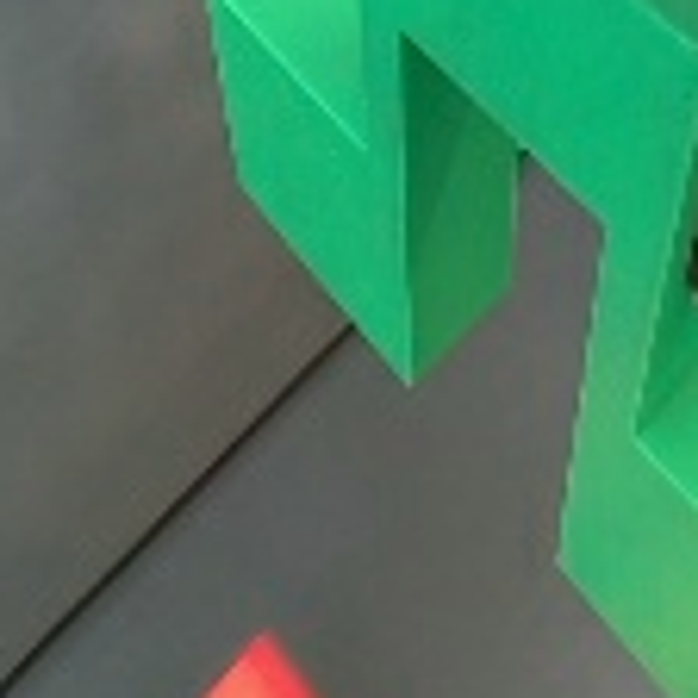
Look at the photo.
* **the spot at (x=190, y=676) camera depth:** 0.429 m.
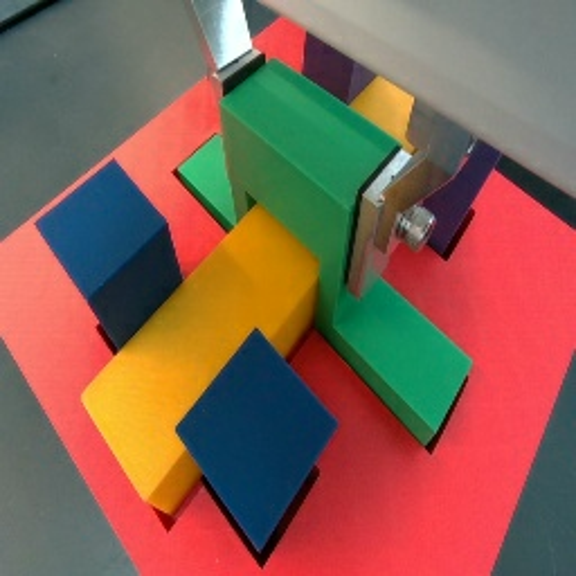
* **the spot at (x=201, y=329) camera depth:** 0.123 m.
